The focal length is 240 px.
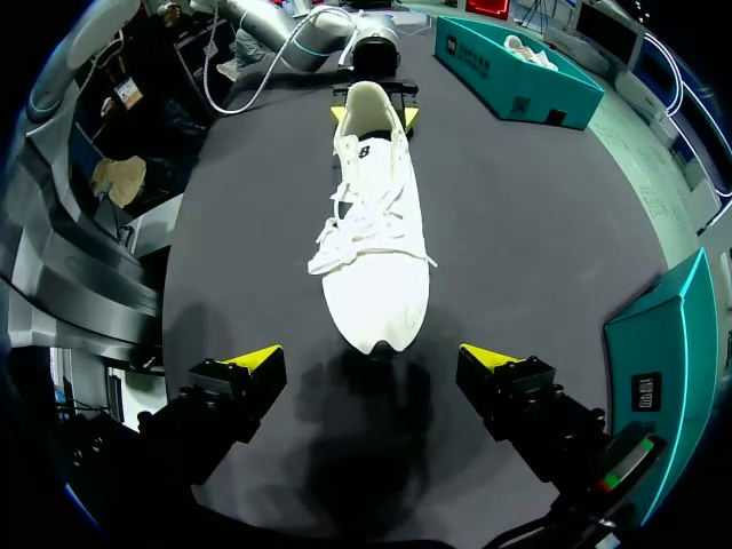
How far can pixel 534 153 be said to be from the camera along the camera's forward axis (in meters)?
0.323

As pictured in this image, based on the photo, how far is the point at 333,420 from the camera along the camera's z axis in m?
0.206

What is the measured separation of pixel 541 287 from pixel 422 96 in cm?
40.7

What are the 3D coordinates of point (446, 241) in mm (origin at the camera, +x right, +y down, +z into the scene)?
(87, -25, 271)

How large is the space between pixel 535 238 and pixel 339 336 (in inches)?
10.72

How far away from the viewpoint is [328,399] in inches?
8.45

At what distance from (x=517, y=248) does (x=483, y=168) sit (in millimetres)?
132

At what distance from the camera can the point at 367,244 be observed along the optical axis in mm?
191

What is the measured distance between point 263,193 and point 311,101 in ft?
0.834

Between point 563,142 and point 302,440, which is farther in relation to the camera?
point 563,142

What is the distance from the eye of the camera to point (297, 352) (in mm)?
235

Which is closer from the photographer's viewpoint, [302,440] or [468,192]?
[302,440]

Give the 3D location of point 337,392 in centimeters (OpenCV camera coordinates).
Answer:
(-3.3, 13.0, 21.7)

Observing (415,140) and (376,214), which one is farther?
(415,140)

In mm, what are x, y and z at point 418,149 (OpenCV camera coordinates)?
(70, -171, 332)

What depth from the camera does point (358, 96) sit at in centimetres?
19.7

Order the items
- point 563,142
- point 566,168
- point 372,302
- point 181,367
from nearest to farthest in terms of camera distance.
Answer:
point 372,302, point 181,367, point 566,168, point 563,142

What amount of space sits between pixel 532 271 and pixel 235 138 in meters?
0.559

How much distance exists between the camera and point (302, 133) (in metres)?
0.368

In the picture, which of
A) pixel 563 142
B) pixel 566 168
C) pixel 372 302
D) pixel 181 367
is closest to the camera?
pixel 372 302

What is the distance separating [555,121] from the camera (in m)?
0.348

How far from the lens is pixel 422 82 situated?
42.0cm

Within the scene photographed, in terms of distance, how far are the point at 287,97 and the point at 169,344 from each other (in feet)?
1.753
